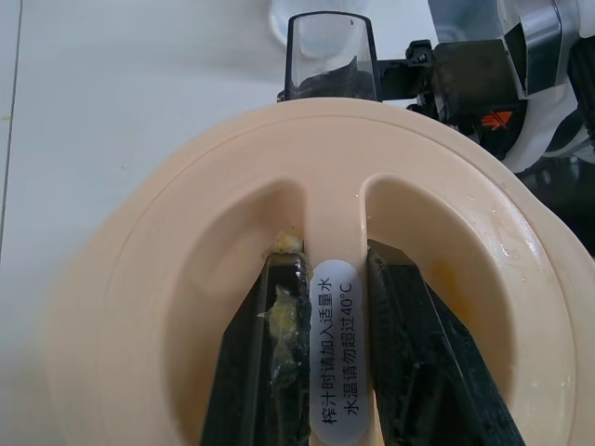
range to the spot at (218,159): 102 mm.
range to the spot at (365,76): 153 mm.
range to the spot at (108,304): 87 mm.
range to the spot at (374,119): 106 mm.
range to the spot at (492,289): 92 mm.
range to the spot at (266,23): 345 mm.
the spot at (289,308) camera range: 68 mm.
